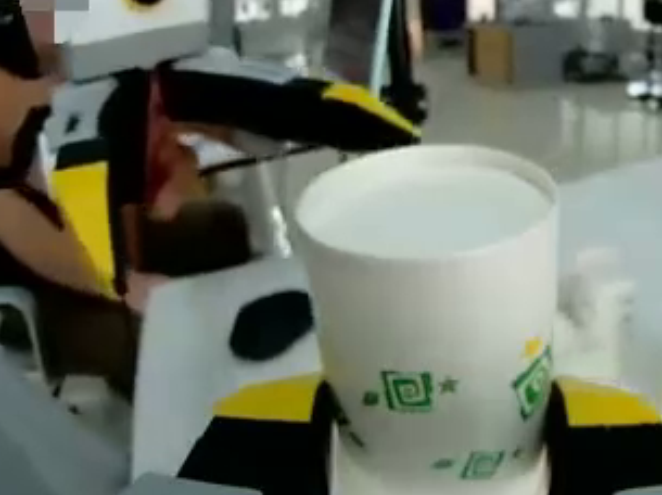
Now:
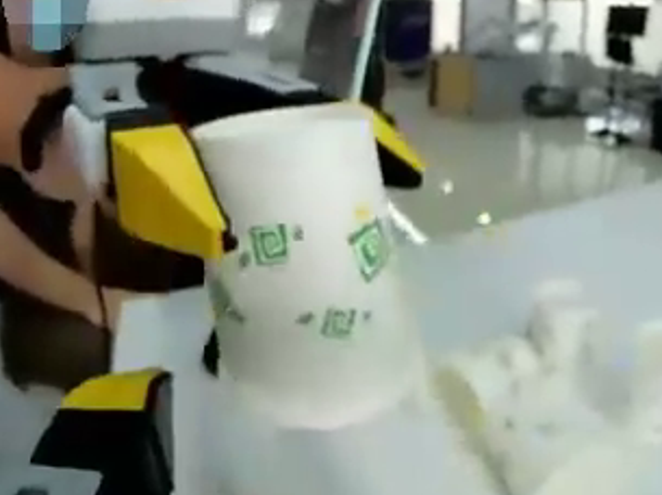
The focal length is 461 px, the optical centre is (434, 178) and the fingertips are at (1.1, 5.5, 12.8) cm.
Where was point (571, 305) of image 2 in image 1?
[611, 276]
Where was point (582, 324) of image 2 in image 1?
[622, 297]
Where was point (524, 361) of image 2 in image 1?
[563, 335]
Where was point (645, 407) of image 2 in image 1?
out of view
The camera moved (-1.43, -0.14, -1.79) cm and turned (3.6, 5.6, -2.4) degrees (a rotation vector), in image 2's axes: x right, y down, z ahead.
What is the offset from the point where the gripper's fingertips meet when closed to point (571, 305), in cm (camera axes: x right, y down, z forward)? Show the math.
Match in image 1: (611, 276)
Lens distortion: too large to triangulate
Depth ≈ 36.0 cm
Right of the camera ≈ 11.4 cm
Down from the camera ≈ 10.5 cm
Offset = (right, down, depth) − fingertips = (11.4, 10.5, 36.0) − (1.1, 5.5, 12.8) = (10.3, 5.0, 23.2) cm
Between the fingers? no
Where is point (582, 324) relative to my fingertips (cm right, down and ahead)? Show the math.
Match in image 1: (622, 297)
Lens distortion: too large to triangulate
Depth ≈ 35.2 cm
Right of the camera ≈ 12.2 cm
Down from the camera ≈ 12.0 cm
Offset = (right, down, depth) − fingertips = (12.2, 12.0, 35.2) − (1.1, 5.5, 12.8) = (11.1, 6.5, 22.4) cm
Between the fingers? no
